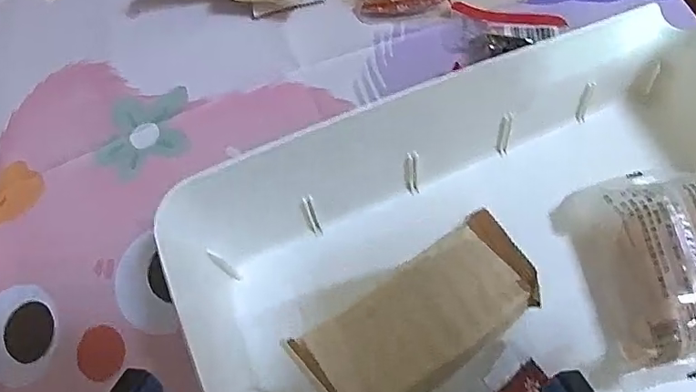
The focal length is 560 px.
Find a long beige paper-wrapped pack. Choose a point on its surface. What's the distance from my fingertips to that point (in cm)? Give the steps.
Where the fingertips would meet: pixel (344, 377), depth ≈ 13.1 cm
Long beige paper-wrapped pack: pixel (396, 343), depth ≈ 27.7 cm
Forward = object depth − fingertip depth = 27.7 − 13.1 = 14.6 cm
Right of the fingertips ≈ 2.6 cm
Down from the fingertips ≈ 2.1 cm
Total distance = √(forward² + right² + down²) = √(14.6² + 2.6² + 2.1²) = 15.0 cm
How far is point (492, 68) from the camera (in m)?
0.255
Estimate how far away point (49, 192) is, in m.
0.354
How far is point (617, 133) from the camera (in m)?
0.326
